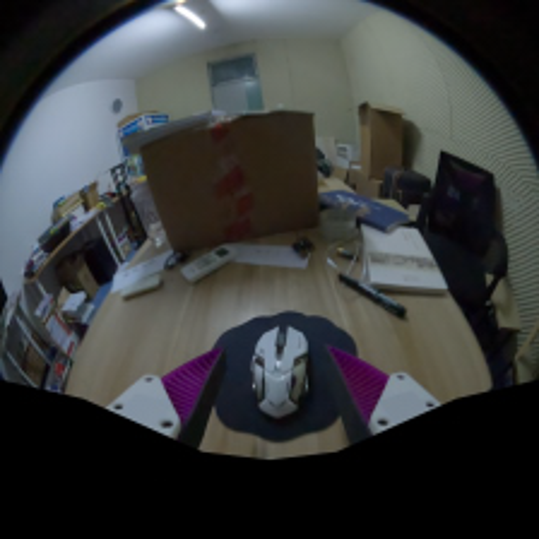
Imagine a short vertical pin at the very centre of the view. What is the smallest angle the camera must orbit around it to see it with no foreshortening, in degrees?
37
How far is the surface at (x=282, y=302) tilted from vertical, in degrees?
90
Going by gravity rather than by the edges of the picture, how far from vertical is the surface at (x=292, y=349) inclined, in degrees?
71
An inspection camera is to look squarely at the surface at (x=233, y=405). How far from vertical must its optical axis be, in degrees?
1
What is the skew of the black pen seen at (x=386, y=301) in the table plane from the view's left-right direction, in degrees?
50
